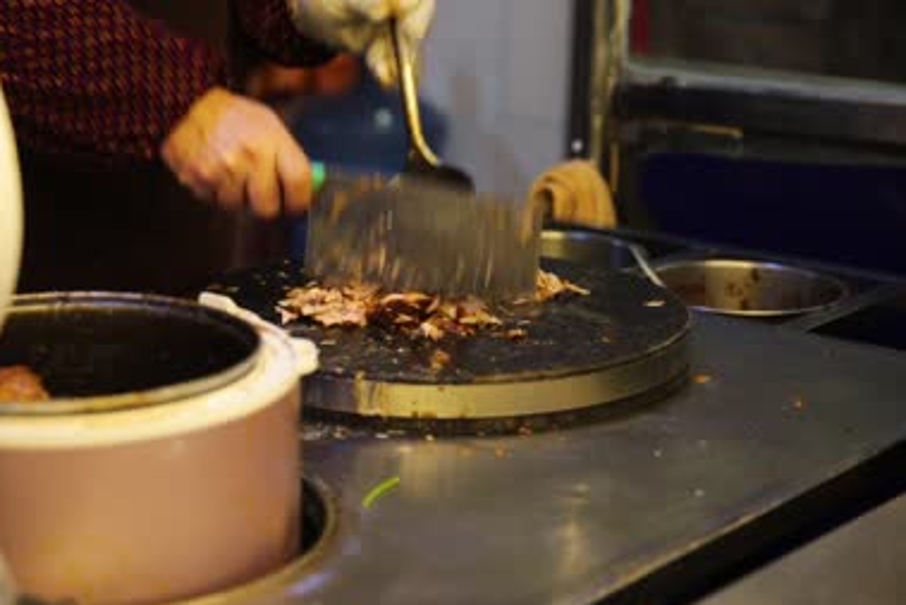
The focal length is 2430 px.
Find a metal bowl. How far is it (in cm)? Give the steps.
Position in the image: (749, 288)
Endpoints: (658, 276), (845, 295)
Span in the image = sqrt((845 - 658)^2 + (295 - 276)^2) = 188 px
Actual span: about 18.4 cm
Depth = focal length * actual span / span in the image = 2430 * 18.4 / 188 = 237.8 cm
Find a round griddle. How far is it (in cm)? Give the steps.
Position in the image: (488, 359)
Endpoints: (211, 288), (684, 350)
Span in the image = sqrt((684 - 211)^2 + (350 - 288)^2) = 477 px
Actual span: about 36.9 cm
Depth = focal length * actual span / span in the image = 2430 * 36.9 / 477 = 188.0 cm
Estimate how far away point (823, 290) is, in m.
2.325
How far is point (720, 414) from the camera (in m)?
1.875
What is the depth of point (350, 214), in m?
2.024
